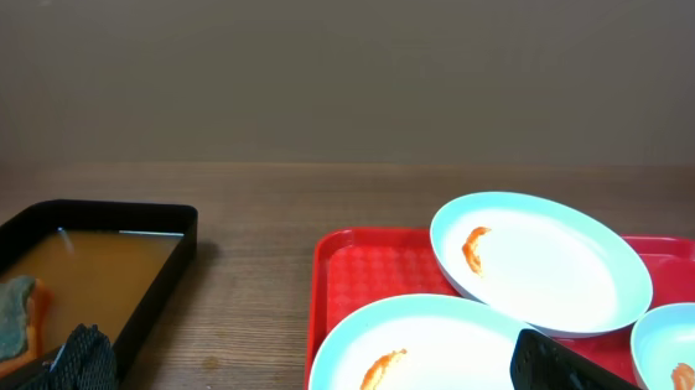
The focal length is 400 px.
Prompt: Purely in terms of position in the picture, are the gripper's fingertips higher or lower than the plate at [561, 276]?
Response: lower

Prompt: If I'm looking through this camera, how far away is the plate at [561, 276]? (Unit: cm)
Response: 36.6 cm

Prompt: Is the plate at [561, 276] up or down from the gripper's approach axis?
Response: down

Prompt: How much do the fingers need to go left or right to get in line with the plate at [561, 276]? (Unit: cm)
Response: 22.9 cm to the right

